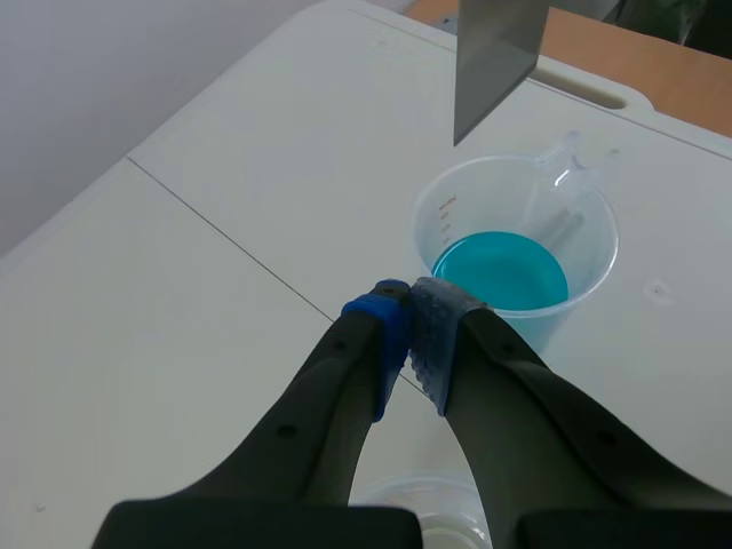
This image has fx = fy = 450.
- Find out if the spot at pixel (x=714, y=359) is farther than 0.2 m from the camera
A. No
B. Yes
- B
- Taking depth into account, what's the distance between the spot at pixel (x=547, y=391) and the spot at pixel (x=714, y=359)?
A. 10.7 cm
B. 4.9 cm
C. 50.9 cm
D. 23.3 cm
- D
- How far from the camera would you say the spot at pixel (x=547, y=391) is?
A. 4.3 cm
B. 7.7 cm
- B
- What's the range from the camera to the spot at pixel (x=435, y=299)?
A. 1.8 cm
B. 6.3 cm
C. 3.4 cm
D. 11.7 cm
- D
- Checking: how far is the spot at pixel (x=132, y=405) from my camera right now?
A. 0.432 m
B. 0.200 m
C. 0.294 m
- C
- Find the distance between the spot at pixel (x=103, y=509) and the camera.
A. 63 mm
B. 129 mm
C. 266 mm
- C
